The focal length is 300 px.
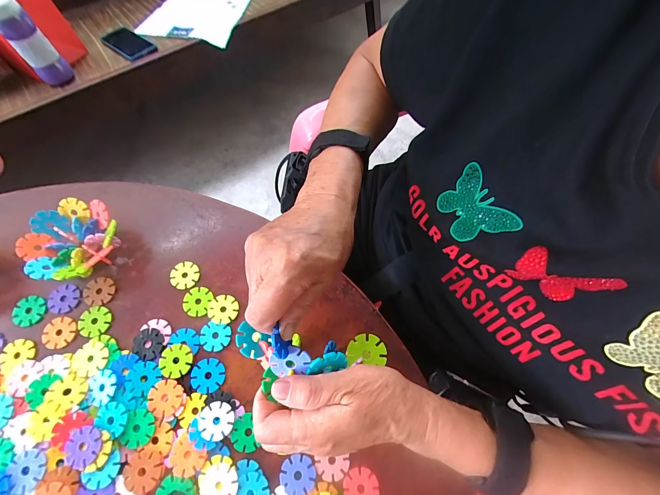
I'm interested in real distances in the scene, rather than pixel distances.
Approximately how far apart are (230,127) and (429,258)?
96.8cm

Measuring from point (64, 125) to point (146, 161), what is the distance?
214 mm

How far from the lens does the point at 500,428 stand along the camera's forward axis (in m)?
0.211

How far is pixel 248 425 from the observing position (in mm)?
284

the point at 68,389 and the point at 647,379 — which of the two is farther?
the point at 68,389

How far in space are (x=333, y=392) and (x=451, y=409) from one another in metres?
0.087

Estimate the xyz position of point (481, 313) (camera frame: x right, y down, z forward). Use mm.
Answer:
(128, 56, 253)

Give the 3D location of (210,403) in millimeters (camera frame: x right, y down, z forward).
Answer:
(-114, 149, 286)

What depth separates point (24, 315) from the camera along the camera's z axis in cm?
31.2

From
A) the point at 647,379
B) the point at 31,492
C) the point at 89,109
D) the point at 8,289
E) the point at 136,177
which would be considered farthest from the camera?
the point at 136,177

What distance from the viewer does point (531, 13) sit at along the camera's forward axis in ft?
0.546

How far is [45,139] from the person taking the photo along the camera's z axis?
705mm

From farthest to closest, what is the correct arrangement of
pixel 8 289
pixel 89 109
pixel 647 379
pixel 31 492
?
pixel 89 109 > pixel 8 289 > pixel 31 492 > pixel 647 379

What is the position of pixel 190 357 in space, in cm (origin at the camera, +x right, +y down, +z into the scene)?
(-14.0, 11.1, 30.1)

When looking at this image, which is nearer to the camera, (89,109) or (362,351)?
(362,351)

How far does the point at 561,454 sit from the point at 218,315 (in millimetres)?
311

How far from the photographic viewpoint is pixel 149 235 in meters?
0.359

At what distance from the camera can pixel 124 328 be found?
1.031 ft

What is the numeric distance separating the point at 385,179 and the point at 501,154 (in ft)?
0.735

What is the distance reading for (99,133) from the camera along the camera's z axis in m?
0.786

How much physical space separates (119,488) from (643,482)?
0.396m

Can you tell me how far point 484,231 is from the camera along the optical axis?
21.9cm

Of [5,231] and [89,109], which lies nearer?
[5,231]
